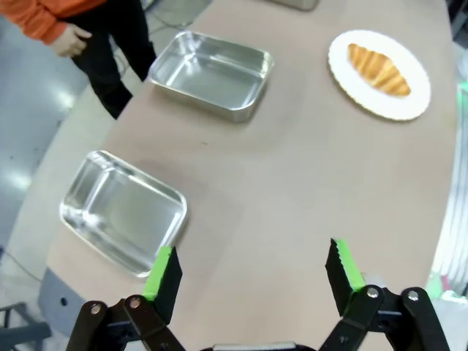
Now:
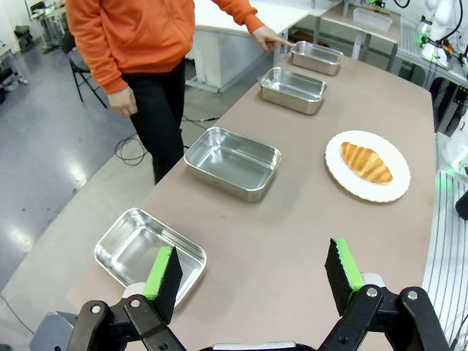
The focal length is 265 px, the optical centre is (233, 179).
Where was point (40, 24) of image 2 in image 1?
out of view
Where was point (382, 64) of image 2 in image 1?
out of view
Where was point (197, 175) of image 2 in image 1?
[169, 94]
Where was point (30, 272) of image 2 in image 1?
[29, 219]
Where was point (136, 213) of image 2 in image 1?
[98, 156]
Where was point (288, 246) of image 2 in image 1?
[287, 176]
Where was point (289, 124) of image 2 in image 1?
[281, 21]
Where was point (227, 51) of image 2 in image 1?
out of view
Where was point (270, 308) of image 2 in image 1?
[269, 256]
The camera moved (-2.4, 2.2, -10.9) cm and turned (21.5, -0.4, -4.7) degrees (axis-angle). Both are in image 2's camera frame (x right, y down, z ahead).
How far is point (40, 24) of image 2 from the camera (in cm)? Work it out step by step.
Same point in image 1: out of view, so can't triangulate
Depth by eye ≈ 309.5 cm
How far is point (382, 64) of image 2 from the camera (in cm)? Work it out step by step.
Same point in image 1: out of view, so can't triangulate
Depth by eye ≈ 264.6 cm
